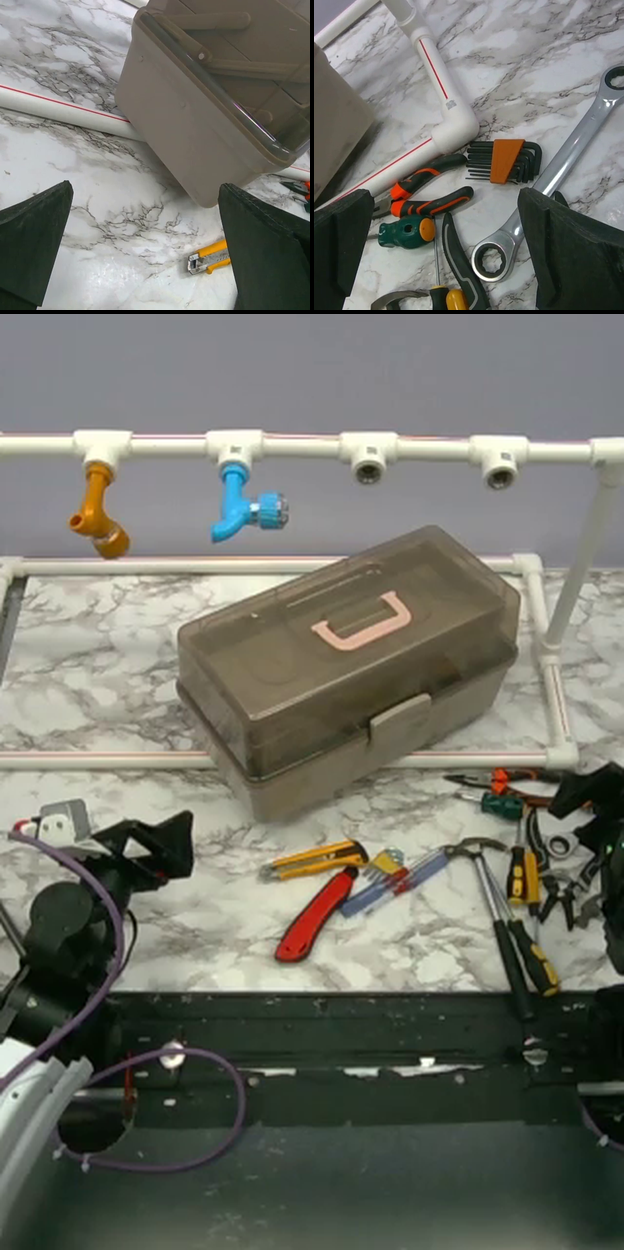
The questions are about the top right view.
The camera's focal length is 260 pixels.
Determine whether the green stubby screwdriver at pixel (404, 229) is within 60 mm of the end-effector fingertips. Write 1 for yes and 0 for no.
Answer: 0
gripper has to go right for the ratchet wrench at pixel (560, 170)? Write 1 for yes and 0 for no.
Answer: 1
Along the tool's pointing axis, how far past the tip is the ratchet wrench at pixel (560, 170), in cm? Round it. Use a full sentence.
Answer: The ratchet wrench at pixel (560, 170) lies ahead of the gripper tips, along the gripper axis, by 6 cm.
